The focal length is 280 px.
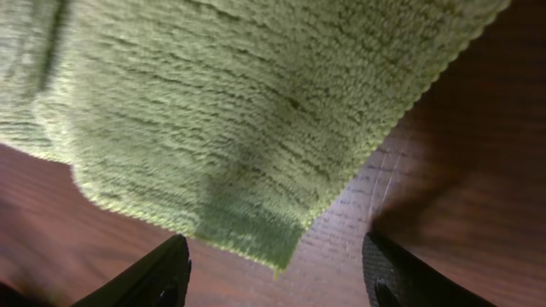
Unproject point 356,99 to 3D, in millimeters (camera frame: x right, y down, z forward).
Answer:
(23, -14, 74)

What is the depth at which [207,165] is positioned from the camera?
0.313 ft

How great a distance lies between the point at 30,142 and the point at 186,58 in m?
0.108

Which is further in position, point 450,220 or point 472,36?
point 450,220

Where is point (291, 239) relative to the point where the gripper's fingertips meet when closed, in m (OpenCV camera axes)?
(0.008, -0.002, 0.010)

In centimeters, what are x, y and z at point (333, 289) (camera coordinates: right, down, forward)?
(2.7, 5.8, 11.7)

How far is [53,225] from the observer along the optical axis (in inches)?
8.01

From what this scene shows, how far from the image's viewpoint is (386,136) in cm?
7.8

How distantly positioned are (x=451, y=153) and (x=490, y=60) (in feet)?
0.079

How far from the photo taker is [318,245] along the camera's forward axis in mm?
108

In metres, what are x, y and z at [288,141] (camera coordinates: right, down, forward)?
(0.006, -0.003, 0.084)

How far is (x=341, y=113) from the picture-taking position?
0.252 ft

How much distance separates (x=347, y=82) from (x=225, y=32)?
0.035 meters

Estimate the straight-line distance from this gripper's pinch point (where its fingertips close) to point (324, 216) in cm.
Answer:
2.4

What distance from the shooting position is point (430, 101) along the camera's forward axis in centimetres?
6.9

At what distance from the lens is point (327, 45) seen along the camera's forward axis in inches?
2.76

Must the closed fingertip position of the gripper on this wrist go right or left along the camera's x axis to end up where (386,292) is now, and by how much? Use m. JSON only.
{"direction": "right", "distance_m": 0.030}

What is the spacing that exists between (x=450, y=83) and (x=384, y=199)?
0.127ft

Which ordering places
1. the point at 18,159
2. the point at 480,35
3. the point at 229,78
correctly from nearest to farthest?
1. the point at 480,35
2. the point at 229,78
3. the point at 18,159

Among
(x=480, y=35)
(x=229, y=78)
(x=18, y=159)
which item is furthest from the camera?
(x=18, y=159)

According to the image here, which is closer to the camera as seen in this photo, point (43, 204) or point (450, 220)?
point (450, 220)

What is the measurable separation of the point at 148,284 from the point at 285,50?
0.230 feet

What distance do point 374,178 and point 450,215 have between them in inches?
0.94

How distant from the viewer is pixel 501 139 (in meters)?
0.067

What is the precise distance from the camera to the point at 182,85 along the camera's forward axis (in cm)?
8.3

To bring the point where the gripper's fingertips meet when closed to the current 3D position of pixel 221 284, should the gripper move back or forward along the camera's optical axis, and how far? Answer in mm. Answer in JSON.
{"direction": "forward", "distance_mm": 55}
